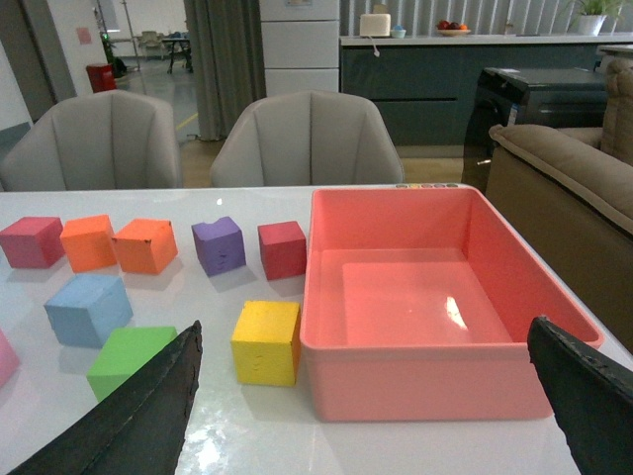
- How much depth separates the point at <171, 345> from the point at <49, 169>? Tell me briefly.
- Close to 94.3 centimeters.
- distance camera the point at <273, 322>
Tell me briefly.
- It's about 40.1 centimeters away.
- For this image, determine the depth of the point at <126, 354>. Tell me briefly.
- About 37.3 centimeters from the camera.
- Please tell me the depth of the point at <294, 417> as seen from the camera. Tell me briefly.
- 38.2 centimeters, roughly.
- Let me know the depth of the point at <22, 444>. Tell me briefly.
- Roughly 36.5 centimeters from the viewpoint.
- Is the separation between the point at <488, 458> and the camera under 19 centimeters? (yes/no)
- No.
